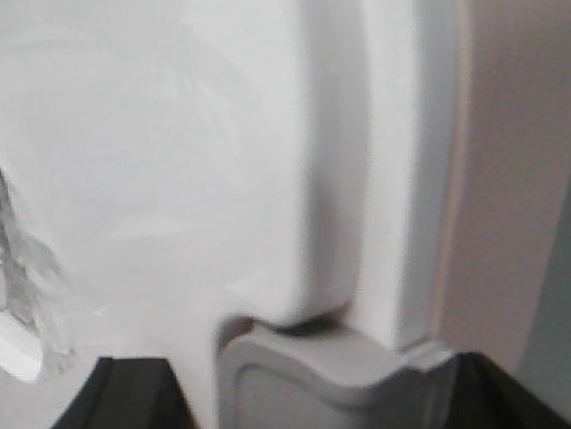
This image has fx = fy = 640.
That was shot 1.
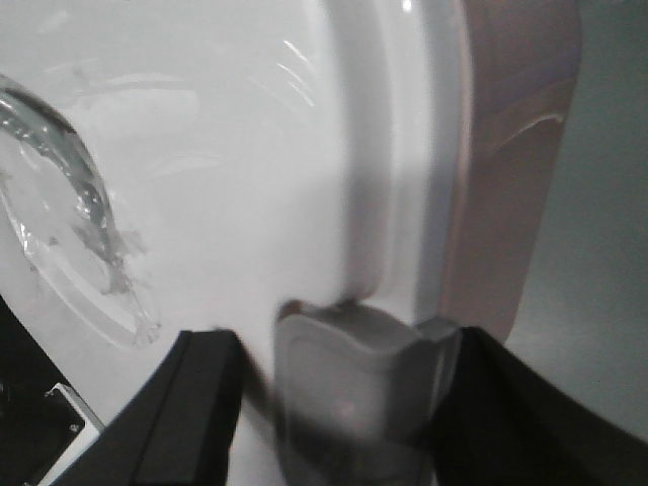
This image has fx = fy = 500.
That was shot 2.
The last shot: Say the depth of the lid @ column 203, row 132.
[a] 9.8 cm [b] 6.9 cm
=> [a]
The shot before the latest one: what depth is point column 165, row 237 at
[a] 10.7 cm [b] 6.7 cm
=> [a]
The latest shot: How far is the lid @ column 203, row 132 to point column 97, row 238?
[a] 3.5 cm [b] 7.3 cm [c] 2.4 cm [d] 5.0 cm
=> [b]
